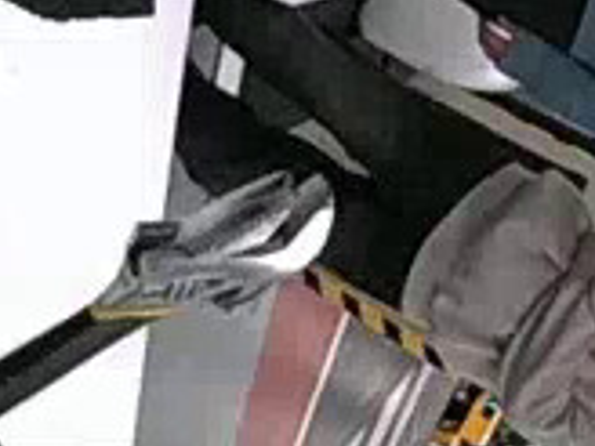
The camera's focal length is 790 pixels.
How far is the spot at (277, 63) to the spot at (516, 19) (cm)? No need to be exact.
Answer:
45 centimeters
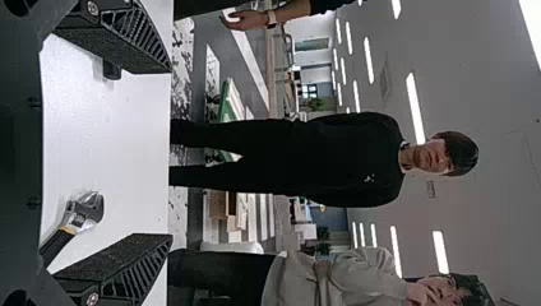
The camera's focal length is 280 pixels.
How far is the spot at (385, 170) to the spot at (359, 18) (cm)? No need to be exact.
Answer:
619 centimeters
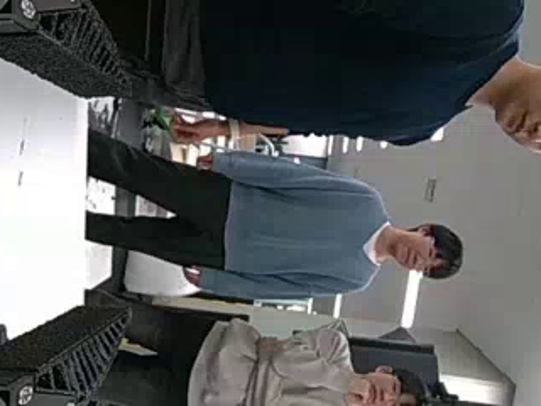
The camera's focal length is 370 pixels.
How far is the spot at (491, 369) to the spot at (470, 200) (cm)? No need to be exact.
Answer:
143 centimeters
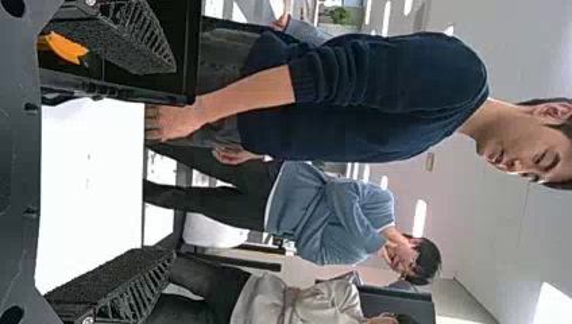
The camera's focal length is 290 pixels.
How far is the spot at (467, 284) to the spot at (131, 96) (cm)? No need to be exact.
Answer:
343 centimeters
